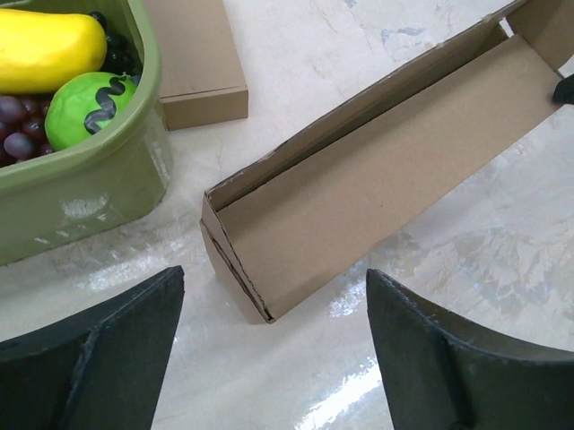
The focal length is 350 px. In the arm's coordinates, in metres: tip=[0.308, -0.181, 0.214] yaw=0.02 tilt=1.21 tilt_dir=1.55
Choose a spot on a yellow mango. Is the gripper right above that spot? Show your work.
Yellow mango: at (47, 48)
Where the gripper would land: (270, 285)
Error right in the image ≈ -0.178 m
Error up in the image ≈ 0.195 m
Image right, in the arm's axes = (cos(yaw), sin(yaw)) = (cos(0.02), sin(0.02)) = (1.000, 0.020)
Image up, in the arm's axes = (-sin(yaw), cos(yaw)) = (-0.020, 1.000)
Move = error right · image right + error up · image up = -0.178 · (1.000, 0.020) + 0.195 · (-0.020, 1.000) = (-0.182, 0.191) m
Target = tip + move = (0.308, -0.181) + (-0.182, 0.191) = (0.126, 0.010) m
Distance to move = √((-0.182)² + 0.191²) = 0.264 m
Lined up (within 0.02 m)? 0.264 ≥ 0.02, so no
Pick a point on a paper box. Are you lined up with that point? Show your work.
Paper box: at (288, 223)
Where the gripper would land: (270, 285)
Error right in the image ≈ 0.009 m
Error up in the image ≈ 0.031 m
Image right, in the arm's axes = (cos(yaw), sin(yaw)) = (cos(0.02), sin(0.02)) = (1.000, 0.020)
Image up, in the arm's axes = (-sin(yaw), cos(yaw)) = (-0.020, 1.000)
Move = error right · image right + error up · image up = 0.009 · (1.000, 0.020) + 0.031 · (-0.020, 1.000) = (0.008, 0.031) m
Target = tip + move = (0.308, -0.181) + (0.008, 0.031) = (0.316, -0.150) m
Distance to move = √(0.008² + 0.031²) = 0.032 m
Lined up (within 0.02 m)? 0.032 ≥ 0.02, so no
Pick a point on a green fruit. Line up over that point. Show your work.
Green fruit: at (91, 100)
Where the gripper would land: (270, 285)
Error right in the image ≈ -0.124 m
Error up in the image ≈ 0.132 m
Image right, in the arm's axes = (cos(yaw), sin(yaw)) = (cos(0.02), sin(0.02)) = (1.000, 0.020)
Image up, in the arm's axes = (-sin(yaw), cos(yaw)) = (-0.020, 1.000)
Move = error right · image right + error up · image up = -0.124 · (1.000, 0.020) + 0.132 · (-0.020, 1.000) = (-0.127, 0.130) m
Target = tip + move = (0.308, -0.181) + (-0.127, 0.130) = (0.181, -0.051) m
Distance to move = √((-0.127)² + 0.130²) = 0.182 m
Lined up before the move (within 0.02 m)? 0.182 ≥ 0.02, so no
